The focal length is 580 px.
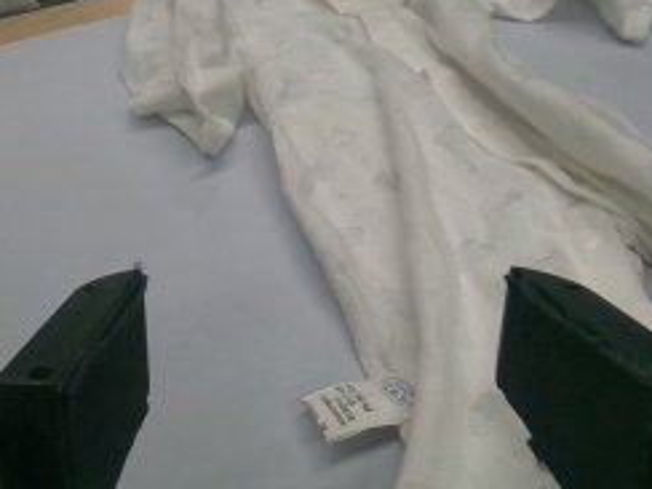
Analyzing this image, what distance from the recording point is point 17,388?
0.063 metres

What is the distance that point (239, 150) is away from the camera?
0.274 m

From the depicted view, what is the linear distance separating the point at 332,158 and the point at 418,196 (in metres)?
0.046

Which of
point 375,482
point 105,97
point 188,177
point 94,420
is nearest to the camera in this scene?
point 94,420

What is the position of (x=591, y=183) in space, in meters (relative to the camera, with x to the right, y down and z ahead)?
(0.112, -0.026, 0.262)

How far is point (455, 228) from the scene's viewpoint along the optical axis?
238mm

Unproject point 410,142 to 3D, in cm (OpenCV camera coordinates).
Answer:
(3.9, -4.8, 28.3)

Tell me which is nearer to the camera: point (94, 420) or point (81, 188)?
point (94, 420)

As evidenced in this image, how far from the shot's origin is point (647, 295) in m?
0.219

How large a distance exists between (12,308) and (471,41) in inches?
10.97

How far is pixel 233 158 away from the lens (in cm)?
27.1

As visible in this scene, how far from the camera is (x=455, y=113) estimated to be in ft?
1.000

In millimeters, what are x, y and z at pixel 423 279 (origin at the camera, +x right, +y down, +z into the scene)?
(35, 13, 218)

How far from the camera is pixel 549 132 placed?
28.2 cm

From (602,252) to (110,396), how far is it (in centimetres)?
20.6

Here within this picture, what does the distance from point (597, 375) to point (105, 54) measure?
0.335 m

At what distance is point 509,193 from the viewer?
25.6 centimetres

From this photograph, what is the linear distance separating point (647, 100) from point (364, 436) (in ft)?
0.827

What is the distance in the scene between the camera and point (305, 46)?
35.4 centimetres

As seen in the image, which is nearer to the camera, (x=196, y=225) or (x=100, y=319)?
(x=100, y=319)

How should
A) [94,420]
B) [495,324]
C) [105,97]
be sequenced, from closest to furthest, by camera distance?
[94,420] → [495,324] → [105,97]

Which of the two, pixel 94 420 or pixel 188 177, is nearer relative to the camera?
pixel 94 420

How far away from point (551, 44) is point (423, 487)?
0.297m
